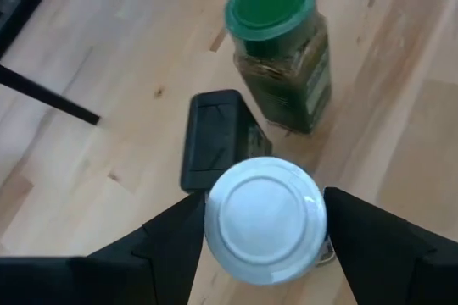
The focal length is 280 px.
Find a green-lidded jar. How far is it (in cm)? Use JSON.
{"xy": [282, 63], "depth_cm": 13.7}
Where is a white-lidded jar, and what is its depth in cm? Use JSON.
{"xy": [265, 218], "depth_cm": 9.4}
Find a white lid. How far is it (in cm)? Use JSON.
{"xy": [219, 215], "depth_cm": 9.8}
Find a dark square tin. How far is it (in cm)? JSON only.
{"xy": [213, 139], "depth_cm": 14.3}
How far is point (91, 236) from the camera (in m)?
0.253
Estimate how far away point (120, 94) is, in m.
0.300
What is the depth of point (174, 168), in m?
0.246
